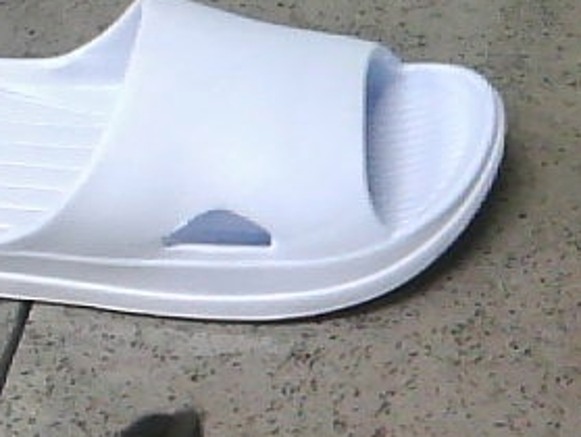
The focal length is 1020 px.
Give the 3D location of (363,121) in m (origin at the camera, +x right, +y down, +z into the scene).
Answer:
(0.022, -0.030, 0.315)

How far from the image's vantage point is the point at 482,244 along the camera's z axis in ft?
1.099

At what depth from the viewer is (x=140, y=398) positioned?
303mm

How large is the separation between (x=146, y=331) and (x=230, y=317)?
0.084ft

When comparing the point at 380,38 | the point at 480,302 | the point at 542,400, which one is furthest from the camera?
the point at 380,38

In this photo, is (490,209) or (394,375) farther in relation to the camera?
(490,209)

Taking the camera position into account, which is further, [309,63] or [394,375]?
[309,63]

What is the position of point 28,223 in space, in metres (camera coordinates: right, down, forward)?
(-0.077, 0.001, 0.314)

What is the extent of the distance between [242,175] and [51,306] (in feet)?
0.248

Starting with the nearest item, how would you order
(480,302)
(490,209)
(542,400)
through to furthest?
(542,400), (480,302), (490,209)

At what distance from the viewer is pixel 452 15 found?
16.56 inches

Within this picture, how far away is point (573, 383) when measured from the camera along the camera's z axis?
29.7cm

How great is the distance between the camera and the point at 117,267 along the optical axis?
0.308 meters

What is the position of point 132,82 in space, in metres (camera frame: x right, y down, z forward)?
(-0.046, -0.040, 0.306)

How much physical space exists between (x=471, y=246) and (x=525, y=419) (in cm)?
6.6

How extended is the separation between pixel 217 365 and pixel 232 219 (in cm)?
4.4

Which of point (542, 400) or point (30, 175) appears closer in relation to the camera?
point (542, 400)

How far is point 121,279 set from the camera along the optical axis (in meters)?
0.312

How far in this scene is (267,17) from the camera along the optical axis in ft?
1.391

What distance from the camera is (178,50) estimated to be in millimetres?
315

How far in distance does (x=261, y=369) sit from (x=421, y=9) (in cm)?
18.8

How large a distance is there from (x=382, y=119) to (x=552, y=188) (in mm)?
65

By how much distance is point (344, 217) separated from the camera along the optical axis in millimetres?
303
